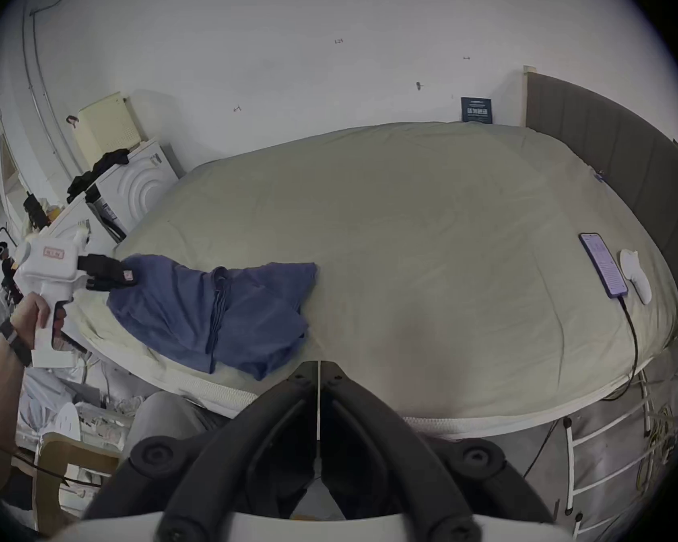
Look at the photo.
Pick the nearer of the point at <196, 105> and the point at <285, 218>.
the point at <285, 218>
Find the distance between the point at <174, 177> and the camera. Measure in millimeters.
1187 millimeters
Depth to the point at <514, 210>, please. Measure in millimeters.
395 millimeters
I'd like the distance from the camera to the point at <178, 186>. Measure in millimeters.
1019 millimeters
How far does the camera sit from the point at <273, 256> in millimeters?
435 millimeters
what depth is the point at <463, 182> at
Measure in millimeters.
490 millimeters
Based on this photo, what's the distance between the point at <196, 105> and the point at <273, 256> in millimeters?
1309 millimeters
